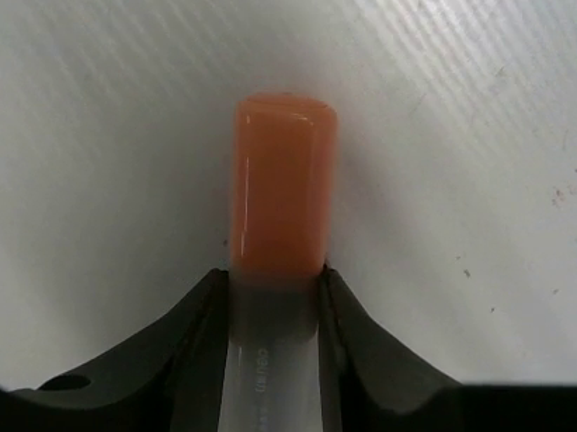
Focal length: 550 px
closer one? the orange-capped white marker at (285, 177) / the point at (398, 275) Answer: The orange-capped white marker at (285, 177) sits closer.
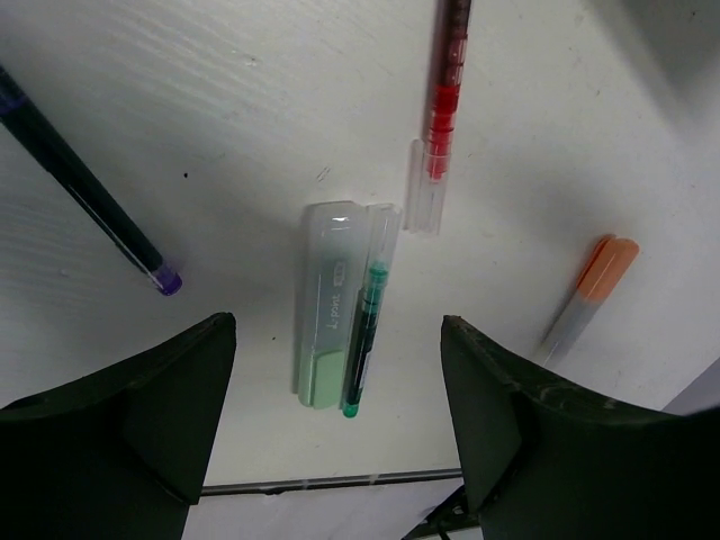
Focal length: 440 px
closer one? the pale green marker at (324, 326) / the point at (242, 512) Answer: The pale green marker at (324, 326) sits closer.
